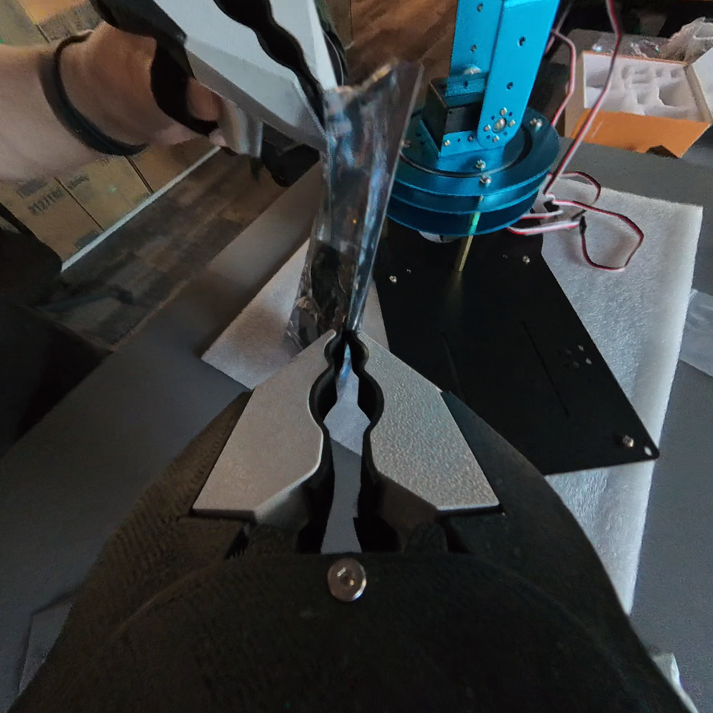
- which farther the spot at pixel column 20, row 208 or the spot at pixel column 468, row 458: The spot at pixel column 20, row 208.
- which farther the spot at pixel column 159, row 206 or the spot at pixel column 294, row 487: The spot at pixel column 159, row 206.
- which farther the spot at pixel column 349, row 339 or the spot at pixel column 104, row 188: The spot at pixel column 104, row 188.
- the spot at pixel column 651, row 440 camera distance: 0.175 m.
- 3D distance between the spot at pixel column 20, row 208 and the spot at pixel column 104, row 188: 0.451 m.
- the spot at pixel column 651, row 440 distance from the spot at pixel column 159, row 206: 2.702 m.
